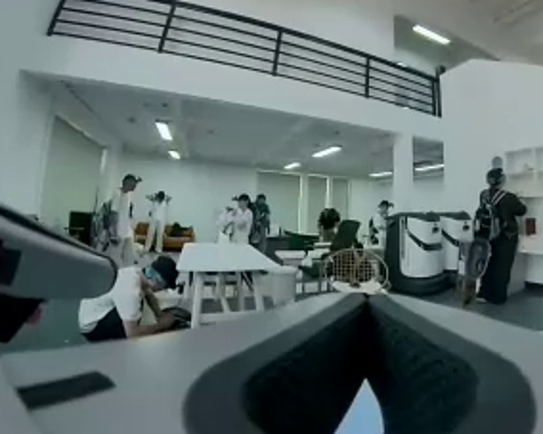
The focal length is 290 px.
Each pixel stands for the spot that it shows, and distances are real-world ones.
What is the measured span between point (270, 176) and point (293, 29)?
4.717 metres

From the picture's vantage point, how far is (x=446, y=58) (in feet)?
18.291

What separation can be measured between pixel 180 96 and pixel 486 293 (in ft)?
14.139

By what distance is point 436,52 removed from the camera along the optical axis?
5.526m

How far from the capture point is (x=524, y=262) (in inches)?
111.14

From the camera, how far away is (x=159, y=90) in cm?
321.1

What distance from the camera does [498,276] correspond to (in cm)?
268.0

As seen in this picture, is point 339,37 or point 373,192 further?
point 373,192

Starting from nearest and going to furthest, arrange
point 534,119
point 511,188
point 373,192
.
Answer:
point 534,119
point 511,188
point 373,192

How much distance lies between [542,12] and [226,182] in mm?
9036

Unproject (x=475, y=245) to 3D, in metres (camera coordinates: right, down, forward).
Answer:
(2.490, 0.479, 3.055)

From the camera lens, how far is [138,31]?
317.5 centimetres

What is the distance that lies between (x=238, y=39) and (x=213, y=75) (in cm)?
70.0

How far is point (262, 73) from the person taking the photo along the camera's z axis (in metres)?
3.413

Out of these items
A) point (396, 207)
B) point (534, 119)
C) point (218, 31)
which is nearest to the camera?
point (534, 119)

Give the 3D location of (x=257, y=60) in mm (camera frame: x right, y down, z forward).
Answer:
(-284, -2033, 3530)

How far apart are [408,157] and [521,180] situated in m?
1.727

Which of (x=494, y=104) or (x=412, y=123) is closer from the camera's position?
(x=494, y=104)

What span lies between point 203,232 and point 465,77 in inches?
275.28

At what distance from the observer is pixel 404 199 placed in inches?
157.58

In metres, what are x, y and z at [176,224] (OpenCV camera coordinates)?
(-2.384, 0.227, 7.625)

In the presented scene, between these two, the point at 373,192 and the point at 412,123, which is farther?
the point at 373,192

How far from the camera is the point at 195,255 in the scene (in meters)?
2.101
